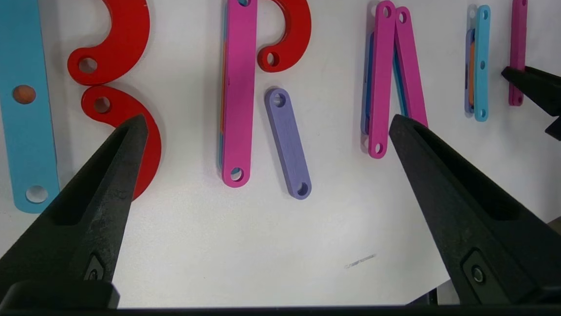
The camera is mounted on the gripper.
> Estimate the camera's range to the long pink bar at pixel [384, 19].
255 mm.
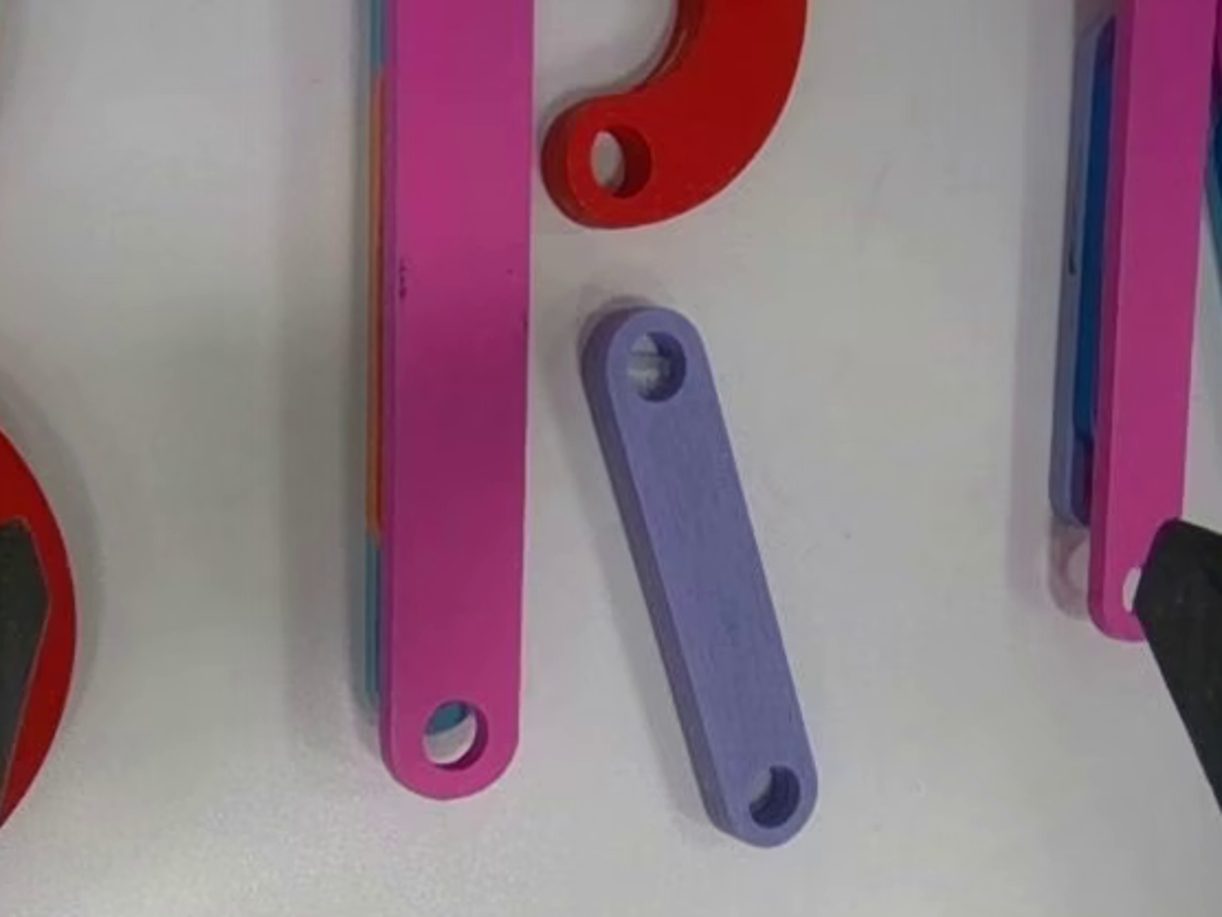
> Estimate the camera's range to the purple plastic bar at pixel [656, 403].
206 mm.
